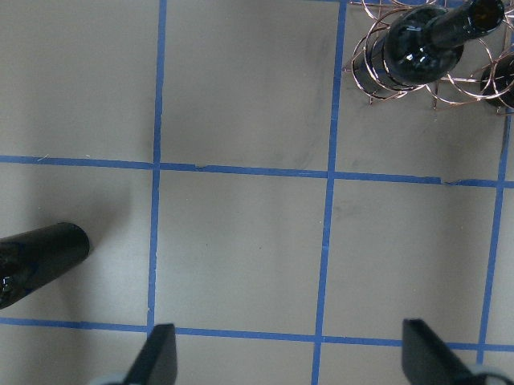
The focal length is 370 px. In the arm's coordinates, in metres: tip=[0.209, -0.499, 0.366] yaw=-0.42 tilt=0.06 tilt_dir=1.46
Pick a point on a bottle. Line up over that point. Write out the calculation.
Bottle: at (38, 256)
Going straight down, the gripper lands at: (273, 225)
Offset right in the image ≈ -0.263 m
Offset up in the image ≈ -0.017 m
Image right, in the arm's axes = (cos(yaw), sin(yaw)) = (cos(-0.42), sin(-0.42)) = (0.913, -0.408)
Image up, in the arm's axes = (-sin(yaw), cos(yaw)) = (0.408, 0.913)
Move = offset right × image right + offset up × image up = -0.263 × (0.913, -0.408) + (-0.017) × (0.408, 0.913) = (-0.247, 0.092) m
Target = tip + move = (0.209, -0.499) + (-0.247, 0.092) = (-0.038, -0.407) m
Distance to move = √((-0.247)² + 0.092²) = 0.264 m
Already lined up (within 0.02 m)? 0.264 ≥ 0.02, so no
